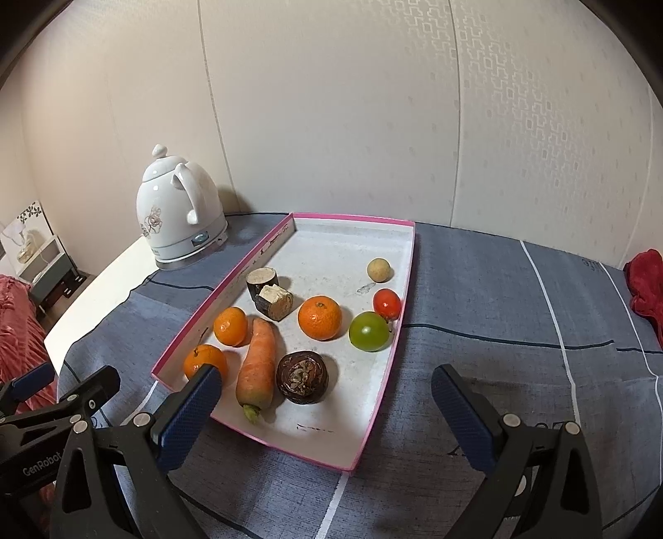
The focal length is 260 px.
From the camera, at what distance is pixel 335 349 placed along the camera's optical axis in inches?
8.67

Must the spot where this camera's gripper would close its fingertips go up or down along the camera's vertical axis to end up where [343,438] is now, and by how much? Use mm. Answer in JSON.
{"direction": "down", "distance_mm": 70}

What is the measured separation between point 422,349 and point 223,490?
0.20 m

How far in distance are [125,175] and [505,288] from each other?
0.89 meters

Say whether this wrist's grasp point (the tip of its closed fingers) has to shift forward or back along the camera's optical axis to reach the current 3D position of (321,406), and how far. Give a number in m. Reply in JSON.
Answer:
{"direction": "forward", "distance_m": 0.051}

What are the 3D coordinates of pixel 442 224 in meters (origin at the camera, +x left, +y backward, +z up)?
(-0.182, -0.361, 0.101)

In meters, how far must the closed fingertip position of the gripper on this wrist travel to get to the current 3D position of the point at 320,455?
0.08

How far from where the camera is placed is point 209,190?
351 mm

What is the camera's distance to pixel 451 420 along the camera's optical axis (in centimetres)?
7.9

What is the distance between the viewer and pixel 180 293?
0.31m

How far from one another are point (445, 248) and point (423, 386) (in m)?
0.21

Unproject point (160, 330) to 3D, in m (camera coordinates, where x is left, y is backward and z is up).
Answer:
(0.200, -0.259, -0.049)

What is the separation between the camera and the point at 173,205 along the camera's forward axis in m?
0.31

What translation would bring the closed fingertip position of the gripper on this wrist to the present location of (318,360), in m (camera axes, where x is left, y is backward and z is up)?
(0.007, -0.060, -0.017)

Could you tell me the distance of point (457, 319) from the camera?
0.744ft

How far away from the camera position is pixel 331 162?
0.36 m

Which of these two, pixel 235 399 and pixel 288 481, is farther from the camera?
pixel 235 399

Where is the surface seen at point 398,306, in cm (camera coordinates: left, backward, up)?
(-6.5, -22.5, -1.5)

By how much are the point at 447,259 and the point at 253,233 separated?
11.86 inches

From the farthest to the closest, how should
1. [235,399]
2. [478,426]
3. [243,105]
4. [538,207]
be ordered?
[243,105] > [538,207] > [235,399] > [478,426]

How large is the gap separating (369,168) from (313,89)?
14.9 cm

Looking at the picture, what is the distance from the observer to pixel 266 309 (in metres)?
0.24

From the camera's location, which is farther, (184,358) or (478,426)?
(184,358)

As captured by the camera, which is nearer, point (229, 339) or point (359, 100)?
point (229, 339)

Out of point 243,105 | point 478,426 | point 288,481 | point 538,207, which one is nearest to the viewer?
point 478,426

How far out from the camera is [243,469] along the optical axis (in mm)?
144

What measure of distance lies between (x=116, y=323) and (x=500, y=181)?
0.59m
